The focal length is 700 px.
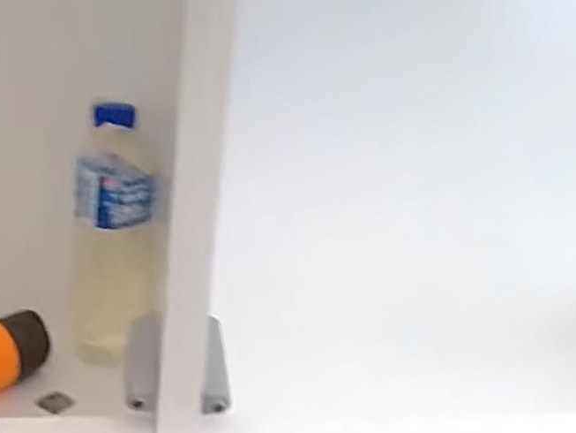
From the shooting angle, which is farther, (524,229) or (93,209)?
(524,229)

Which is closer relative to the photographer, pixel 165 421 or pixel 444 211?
pixel 165 421

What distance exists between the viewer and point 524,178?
0.644 m

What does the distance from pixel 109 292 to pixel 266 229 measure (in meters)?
0.145

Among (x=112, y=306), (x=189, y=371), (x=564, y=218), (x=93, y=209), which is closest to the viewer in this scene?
(x=189, y=371)

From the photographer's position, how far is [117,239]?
0.544 meters

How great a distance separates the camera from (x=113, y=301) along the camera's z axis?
1.939 feet

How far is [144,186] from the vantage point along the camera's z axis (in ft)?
1.684

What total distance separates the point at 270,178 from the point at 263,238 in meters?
0.065

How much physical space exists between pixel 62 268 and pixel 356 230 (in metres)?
0.259

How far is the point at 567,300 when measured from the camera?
67.9 centimetres

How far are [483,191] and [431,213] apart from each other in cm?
5.0

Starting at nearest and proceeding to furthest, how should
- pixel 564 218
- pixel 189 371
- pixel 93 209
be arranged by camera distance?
pixel 189 371 → pixel 93 209 → pixel 564 218

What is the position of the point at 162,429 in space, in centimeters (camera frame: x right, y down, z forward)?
(-6.1, 10.4, 34.1)

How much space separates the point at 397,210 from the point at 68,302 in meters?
0.302

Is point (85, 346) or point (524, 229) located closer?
point (85, 346)

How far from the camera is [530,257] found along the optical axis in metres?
0.674

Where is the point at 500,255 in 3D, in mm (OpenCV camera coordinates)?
(202, 37, 670)

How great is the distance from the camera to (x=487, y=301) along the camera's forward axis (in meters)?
0.677

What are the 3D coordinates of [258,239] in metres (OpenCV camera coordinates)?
(-0.027, 0.021, 0.629)

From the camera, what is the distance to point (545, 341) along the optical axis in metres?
0.677

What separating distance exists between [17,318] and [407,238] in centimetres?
34.4

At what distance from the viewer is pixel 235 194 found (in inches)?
23.30
